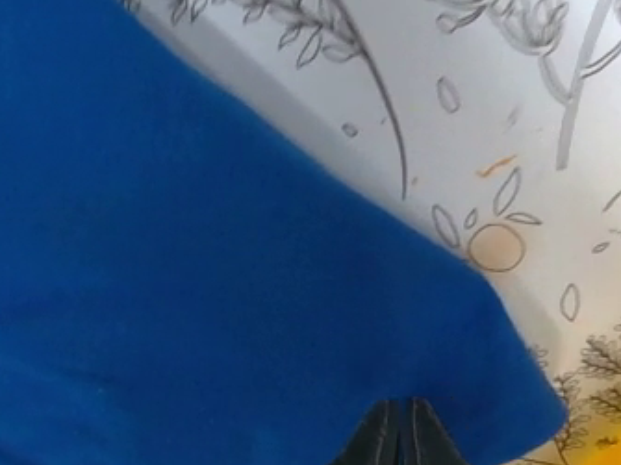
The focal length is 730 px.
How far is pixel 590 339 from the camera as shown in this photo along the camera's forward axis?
16.6 centimetres

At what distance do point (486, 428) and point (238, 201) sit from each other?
0.077 m

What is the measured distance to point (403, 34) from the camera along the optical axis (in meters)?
0.135

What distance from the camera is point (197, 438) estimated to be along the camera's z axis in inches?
6.29

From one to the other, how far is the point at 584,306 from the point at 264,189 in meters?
0.079

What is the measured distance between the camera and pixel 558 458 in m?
0.183

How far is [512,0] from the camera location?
133 millimetres

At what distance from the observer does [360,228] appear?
0.147 meters

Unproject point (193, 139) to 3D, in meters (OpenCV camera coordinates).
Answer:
(-0.020, -0.016, 0.137)

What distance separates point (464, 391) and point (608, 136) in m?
0.063

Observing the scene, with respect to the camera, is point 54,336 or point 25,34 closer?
point 25,34

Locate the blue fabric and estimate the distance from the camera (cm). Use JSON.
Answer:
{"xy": [36, 238], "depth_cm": 14.2}

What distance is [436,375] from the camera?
157 millimetres

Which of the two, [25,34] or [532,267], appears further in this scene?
[532,267]

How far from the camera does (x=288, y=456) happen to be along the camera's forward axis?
162 mm

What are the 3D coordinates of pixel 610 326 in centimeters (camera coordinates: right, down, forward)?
(7.1, 2.2, 16.5)

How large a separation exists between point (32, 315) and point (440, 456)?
87 mm
